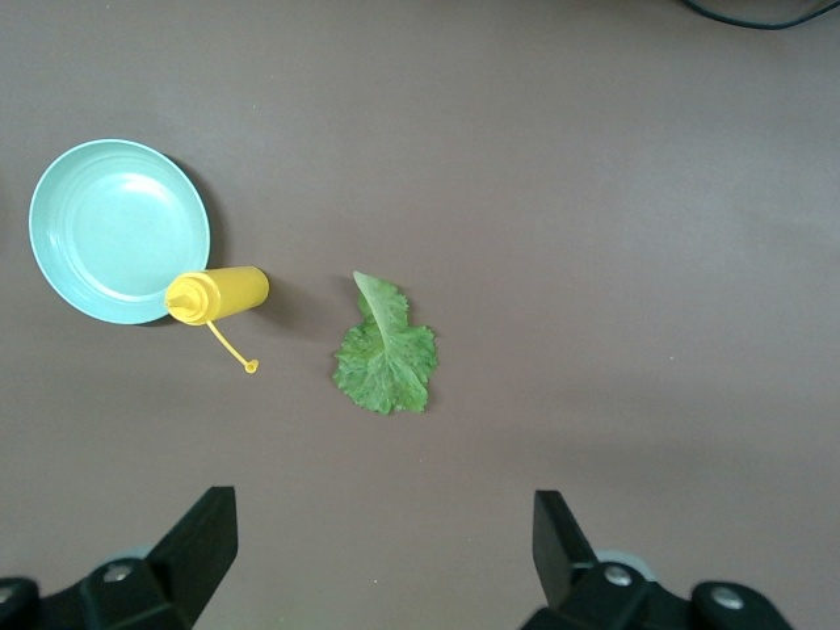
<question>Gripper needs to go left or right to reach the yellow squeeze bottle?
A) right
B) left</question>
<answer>B)</answer>
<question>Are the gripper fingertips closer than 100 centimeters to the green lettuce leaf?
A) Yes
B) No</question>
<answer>A)</answer>
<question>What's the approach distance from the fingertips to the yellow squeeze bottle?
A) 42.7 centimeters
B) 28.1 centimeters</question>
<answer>B)</answer>
